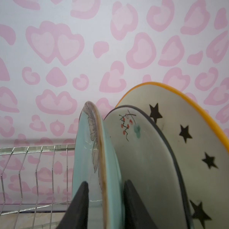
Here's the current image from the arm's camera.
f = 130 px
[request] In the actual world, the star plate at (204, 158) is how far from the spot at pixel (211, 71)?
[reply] 34.5cm
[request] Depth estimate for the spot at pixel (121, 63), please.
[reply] 31.0cm
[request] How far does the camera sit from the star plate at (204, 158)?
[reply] 9.0cm
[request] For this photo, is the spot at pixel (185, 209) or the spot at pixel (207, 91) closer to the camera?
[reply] The spot at pixel (185, 209)
